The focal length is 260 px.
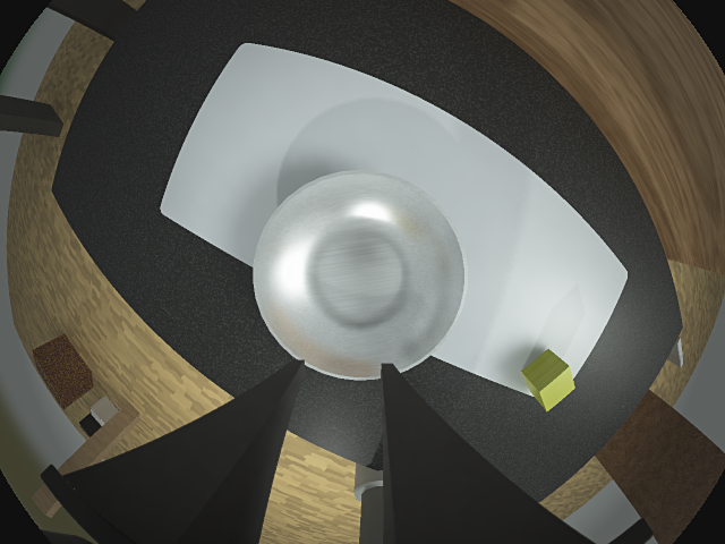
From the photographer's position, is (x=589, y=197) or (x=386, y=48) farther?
(x=589, y=197)

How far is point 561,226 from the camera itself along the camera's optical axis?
0.218 metres

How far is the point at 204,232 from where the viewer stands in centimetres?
23.0

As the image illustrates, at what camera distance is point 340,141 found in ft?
0.690

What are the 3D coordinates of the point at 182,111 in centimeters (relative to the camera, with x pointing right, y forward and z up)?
(-20.7, 20.4, 18.5)

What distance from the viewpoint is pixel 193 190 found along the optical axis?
22.1 cm

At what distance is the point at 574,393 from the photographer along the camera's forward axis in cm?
26.5

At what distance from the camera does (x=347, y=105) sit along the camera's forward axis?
0.666ft

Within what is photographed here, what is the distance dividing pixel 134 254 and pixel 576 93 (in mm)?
784

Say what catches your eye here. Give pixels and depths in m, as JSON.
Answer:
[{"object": "block", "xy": [548, 379], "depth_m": 0.212}, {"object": "bowl", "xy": [360, 274], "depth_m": 0.230}]

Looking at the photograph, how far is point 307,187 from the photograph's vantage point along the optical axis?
0.594 ft

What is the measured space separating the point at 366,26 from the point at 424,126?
0.137 m

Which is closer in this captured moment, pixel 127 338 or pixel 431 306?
pixel 431 306

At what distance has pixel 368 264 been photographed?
22.8 centimetres

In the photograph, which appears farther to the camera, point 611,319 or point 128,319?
point 128,319

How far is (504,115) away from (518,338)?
0.788 feet

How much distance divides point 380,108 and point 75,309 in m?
2.347

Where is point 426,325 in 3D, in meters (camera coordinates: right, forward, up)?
(0.057, 0.219, -0.048)
